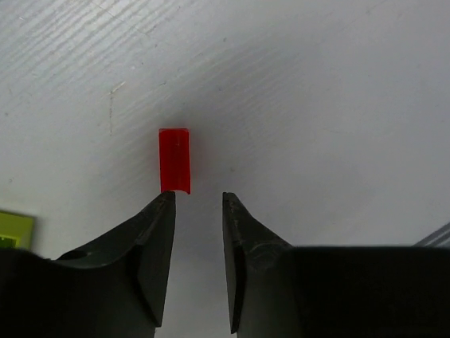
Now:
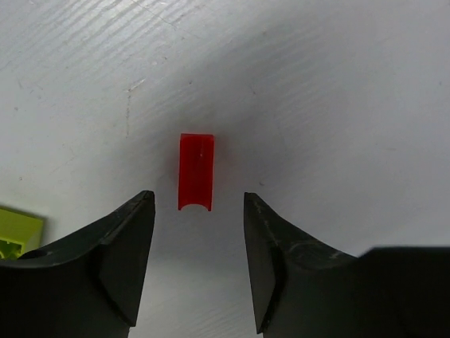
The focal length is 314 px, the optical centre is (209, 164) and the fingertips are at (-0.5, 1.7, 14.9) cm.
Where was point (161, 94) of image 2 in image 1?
[139, 94]
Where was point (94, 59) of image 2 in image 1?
[78, 66]
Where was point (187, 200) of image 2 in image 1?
[168, 186]
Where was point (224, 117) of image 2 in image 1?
[196, 112]
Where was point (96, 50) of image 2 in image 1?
[81, 58]
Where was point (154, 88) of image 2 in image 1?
[133, 89]
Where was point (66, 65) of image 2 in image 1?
[53, 73]
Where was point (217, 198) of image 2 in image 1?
[194, 182]
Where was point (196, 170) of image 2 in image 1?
[175, 159]
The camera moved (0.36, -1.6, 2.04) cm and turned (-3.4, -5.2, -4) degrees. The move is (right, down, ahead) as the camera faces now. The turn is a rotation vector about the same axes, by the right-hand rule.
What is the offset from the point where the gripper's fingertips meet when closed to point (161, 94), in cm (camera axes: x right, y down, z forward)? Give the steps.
Same point in image 1: (139, 94)
Lens distortion: small
With the camera's turn undone = (139, 94) rotated by (3.4, 5.2, 4) degrees = (173, 72)
Parallax in y = 72 - 94 = -22 px
Pixels from centre = 72 - 164 = -92 px
Depth = (focal length * move down - pixels from centre * move ahead) / parallax = (314 * (-1.6) - (-92) * 2.04) / (-22) = (-502.4 - (-187.68)) / (-22) = -314.72 / (-22) = 14.3 cm
Right of the camera = (x - centre x) * depth / focal length = (161 - 209) * 14.3 / 314 = -2.2 cm
Down from the camera = (y - centre y) * depth / focal length = (94 - 164) * 14.3 / 314 = -3.2 cm
Offset = (right, down, depth) - fingertips = (-2.2, -3.2, 14.3) - (-0.5, 1.7, 14.9) = (-1.7, -4.9, -0.6) cm
Between the fingers? no
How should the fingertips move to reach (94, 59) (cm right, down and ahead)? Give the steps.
Same point in image 1: (78, 66)
Lens distortion: small
With the camera's turn undone = (78, 66) rotated by (3.4, 5.2, 4) degrees = (116, 41)
Parallax in x = 116 - 94 = 22 px
Pixels from centre = 116 - 209 = -93 px
Depth = (focal length * move right - pixels from centre * move ahead) / parallax = (314 * 0.36 - (-93) * 2.04) / 22 = (113.04 - (-189.72)) / 22 = 302.76 / 22 = 13.8 cm
Right of the camera = (x - centre x) * depth / focal length = (94 - 209) * 13.8 / 314 = -5.1 cm
Down from the camera = (y - centre y) * depth / focal length = (59 - 164) * 13.8 / 314 = -4.6 cm
Offset = (right, down, depth) - fingertips = (-5.1, -4.6, 13.8) - (-0.5, 1.7, 14.9) = (-4.6, -6.3, -1.1) cm
Between the fingers? no
